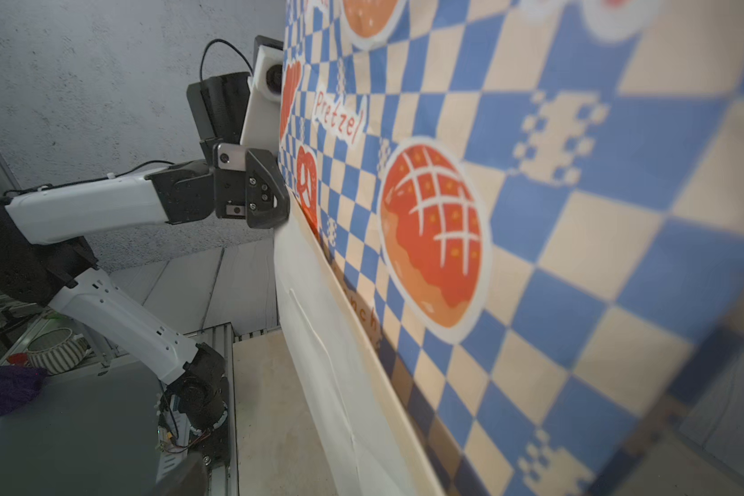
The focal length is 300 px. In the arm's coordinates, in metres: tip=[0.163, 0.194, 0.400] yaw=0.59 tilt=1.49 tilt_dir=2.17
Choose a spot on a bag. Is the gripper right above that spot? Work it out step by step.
Bag: pixel (485, 233)
Spot straight below the gripper: below the picture
Gap right in the picture ≈ 0.032 m
Gap up in the picture ≈ 0.004 m
Picture right, in the arm's axes = (cos(yaw), sin(yaw)) = (cos(0.59), sin(0.59)) = (0.831, 0.556)
Picture up, in the arm's axes = (-sin(yaw), cos(yaw)) = (-0.556, 0.831)
Move = gap right × picture right + gap up × picture up = 0.032 × (0.831, 0.556) + 0.004 × (-0.556, 0.831) = (0.024, 0.021) m
New position = tip + move = (0.163, 0.194) + (0.024, 0.021) = (0.187, 0.215) m
Length of the move = √(0.024² + 0.021²) = 0.032 m
Lined up (within 0.02 m)? 0.032 ≥ 0.02, so no
